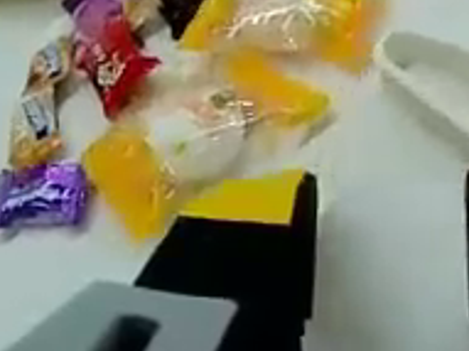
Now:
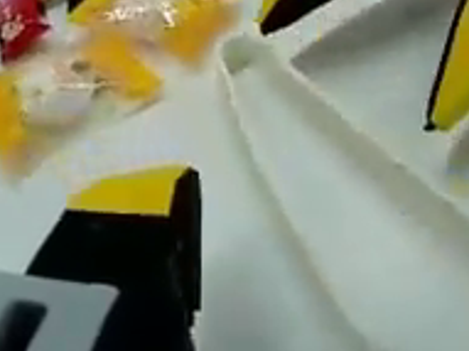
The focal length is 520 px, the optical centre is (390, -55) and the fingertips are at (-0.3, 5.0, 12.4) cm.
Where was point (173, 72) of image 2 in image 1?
[333, 82]
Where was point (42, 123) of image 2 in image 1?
[192, 182]
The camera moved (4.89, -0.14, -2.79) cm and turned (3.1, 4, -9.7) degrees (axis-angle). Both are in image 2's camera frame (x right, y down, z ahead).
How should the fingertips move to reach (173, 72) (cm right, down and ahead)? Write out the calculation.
Same point in image 1: (333, 82)
Lens distortion: too large to triangulate
Estimated depth ≈ 19.0 cm
Right of the camera ≈ -8.7 cm
Down from the camera ≈ 5.1 cm
Offset = (right, down, depth) − fingertips = (-8.7, 5.1, 19.0) − (-0.3, 5.0, 12.4) = (-8.4, 0.1, 6.6) cm
Between the fingers? no
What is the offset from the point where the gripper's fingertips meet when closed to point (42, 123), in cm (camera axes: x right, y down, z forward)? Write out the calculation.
Same point in image 1: (192, 182)
Lens distortion: too large to triangulate
Estimated depth ≈ 14.6 cm
Right of the camera ≈ -12.3 cm
Down from the camera ≈ 6.4 cm
Offset = (right, down, depth) − fingertips = (-12.3, 6.4, 14.6) − (-0.3, 5.0, 12.4) = (-12.0, 1.4, 2.2) cm
Between the fingers? no
